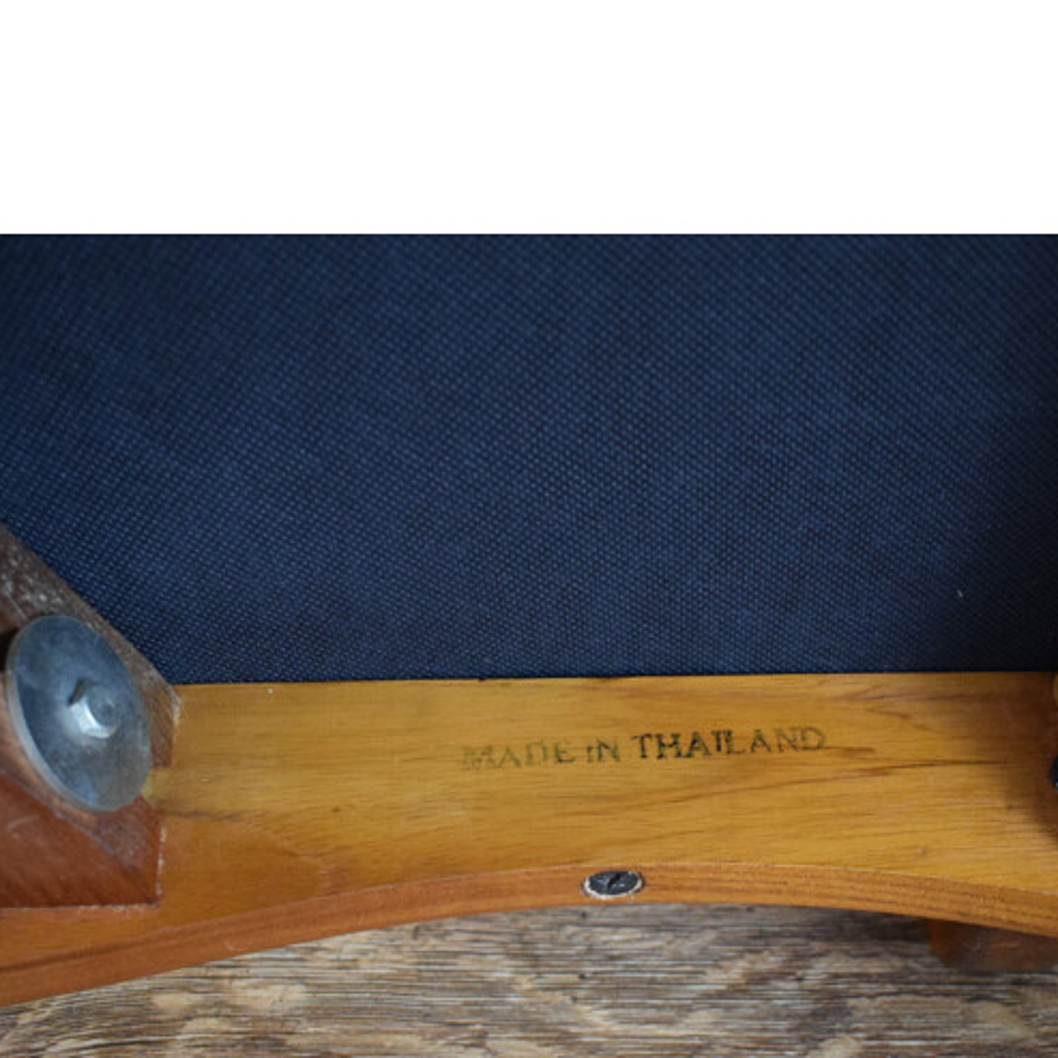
Compute the depth of the round metal washer at column 78, row 713 in camera coordinates. Give it in cm. Reply in plain English.
The image puts the round metal washer at column 78, row 713 at a depth of 38.4cm.
Please tell me how long the round metal washer at column 78, row 713 is. Give it in cm. Reply in plain English.
The longest side of the round metal washer at column 78, row 713 is approximately 3.7cm.
